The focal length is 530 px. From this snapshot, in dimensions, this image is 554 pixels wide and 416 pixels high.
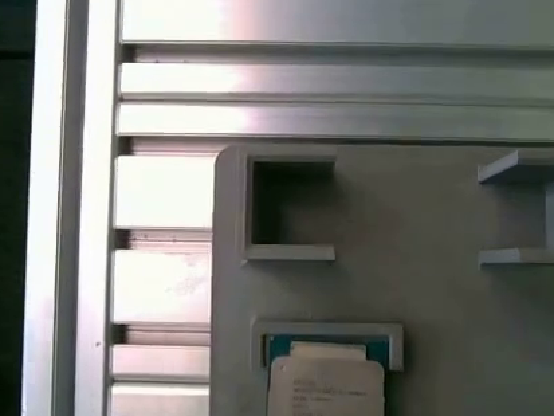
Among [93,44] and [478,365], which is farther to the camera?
[93,44]

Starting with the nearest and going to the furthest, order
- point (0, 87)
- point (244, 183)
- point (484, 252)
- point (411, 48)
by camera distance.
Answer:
point (244, 183)
point (484, 252)
point (411, 48)
point (0, 87)

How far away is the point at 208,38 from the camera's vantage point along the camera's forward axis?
0.23 meters

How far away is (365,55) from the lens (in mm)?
230

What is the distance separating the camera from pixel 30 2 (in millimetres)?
1139

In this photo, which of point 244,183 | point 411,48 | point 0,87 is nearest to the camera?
point 244,183

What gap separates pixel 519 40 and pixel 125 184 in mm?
178

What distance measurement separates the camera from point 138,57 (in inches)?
9.29

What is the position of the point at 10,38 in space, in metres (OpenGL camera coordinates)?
(-0.554, 0.352, -1.133)

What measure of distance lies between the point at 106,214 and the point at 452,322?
15.0 cm

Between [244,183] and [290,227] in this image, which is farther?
[290,227]

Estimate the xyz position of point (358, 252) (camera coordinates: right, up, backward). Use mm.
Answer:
(33, -18, -214)

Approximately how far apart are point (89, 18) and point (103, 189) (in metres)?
0.07

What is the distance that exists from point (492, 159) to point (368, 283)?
0.237 feet

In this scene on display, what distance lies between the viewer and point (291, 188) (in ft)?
0.72

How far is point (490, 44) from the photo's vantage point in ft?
0.74

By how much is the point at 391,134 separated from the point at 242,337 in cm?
10.4

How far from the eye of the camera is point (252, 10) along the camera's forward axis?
9.16 inches

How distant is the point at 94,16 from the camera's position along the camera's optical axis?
23.5 centimetres

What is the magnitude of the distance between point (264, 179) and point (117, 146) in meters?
0.07

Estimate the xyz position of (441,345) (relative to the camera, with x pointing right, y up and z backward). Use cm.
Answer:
(6.6, -5.5, -20.9)

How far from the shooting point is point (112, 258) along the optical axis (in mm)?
225
